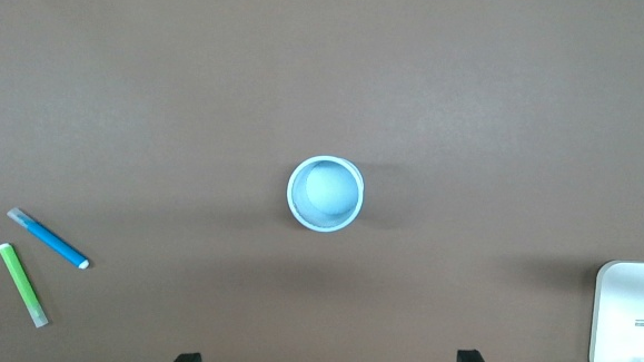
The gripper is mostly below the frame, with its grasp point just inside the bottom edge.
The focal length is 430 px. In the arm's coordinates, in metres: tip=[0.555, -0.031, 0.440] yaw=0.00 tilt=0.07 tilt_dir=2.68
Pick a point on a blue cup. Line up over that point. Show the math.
Blue cup: at (325, 189)
Spot straight below the gripper: (367, 218)
Error right in the image ≈ -0.057 m
Error up in the image ≈ 0.041 m
Image right, in the arm's axes = (cos(yaw), sin(yaw)) = (cos(0.00), sin(0.00)) = (1.000, 0.000)
Image up, in the arm's axes = (-sin(yaw), cos(yaw)) = (0.000, 1.000)
Move = error right * image right + error up * image up = -0.057 * (1.000, 0.000) + 0.041 * (0.000, 1.000) = (-0.057, 0.041) m
Goal = tip + move = (0.555, -0.031) + (-0.057, 0.041) = (0.498, 0.010) m
Distance to move = sqrt((-0.057)^2 + 0.041^2) = 0.070 m
Already lined up (within 0.02 m)? 0.070 >= 0.02, so no
